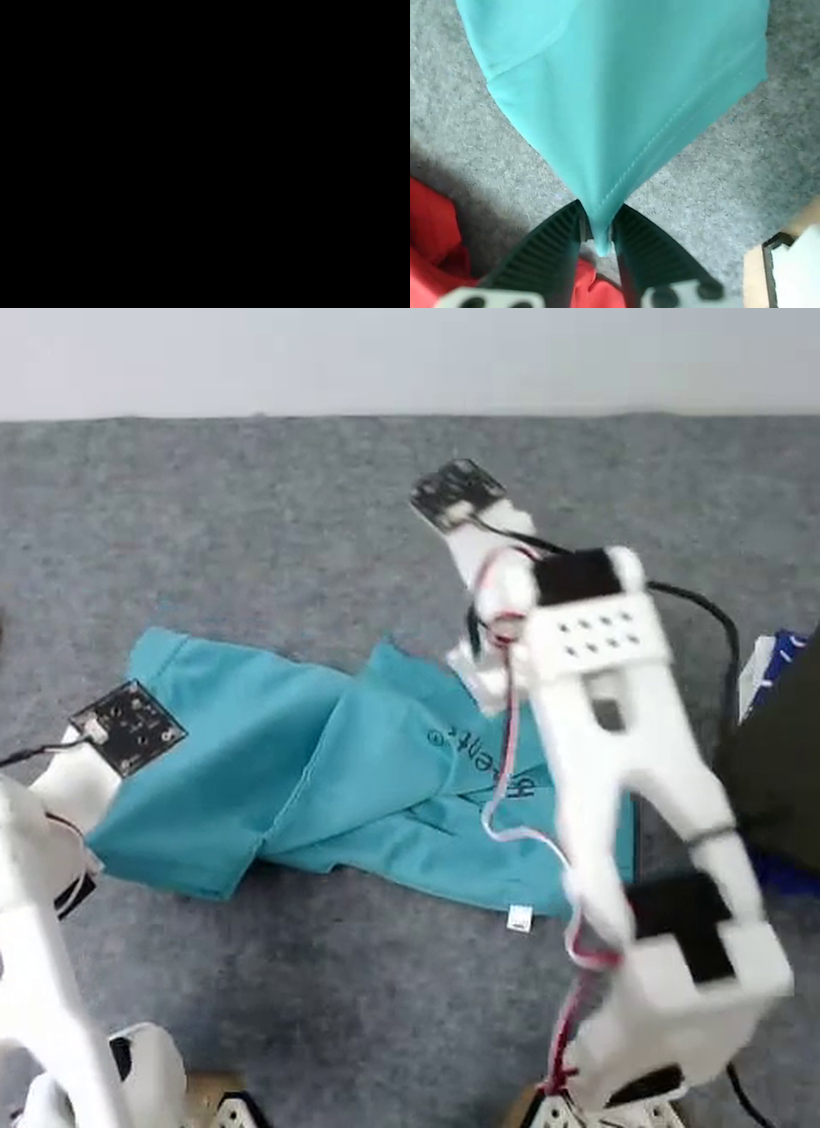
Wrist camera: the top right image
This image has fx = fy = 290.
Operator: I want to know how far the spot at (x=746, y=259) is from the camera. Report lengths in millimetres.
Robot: It's 196mm away.
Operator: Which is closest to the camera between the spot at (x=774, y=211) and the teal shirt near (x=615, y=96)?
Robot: I'd say the teal shirt near (x=615, y=96).
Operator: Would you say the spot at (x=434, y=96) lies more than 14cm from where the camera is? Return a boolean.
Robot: true
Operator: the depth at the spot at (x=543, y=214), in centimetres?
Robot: Close to 21.6cm.
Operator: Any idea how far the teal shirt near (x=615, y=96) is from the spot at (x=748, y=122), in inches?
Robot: approx 3.3in
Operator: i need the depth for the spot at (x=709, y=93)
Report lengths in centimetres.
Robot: Somewhere near 15.1cm.
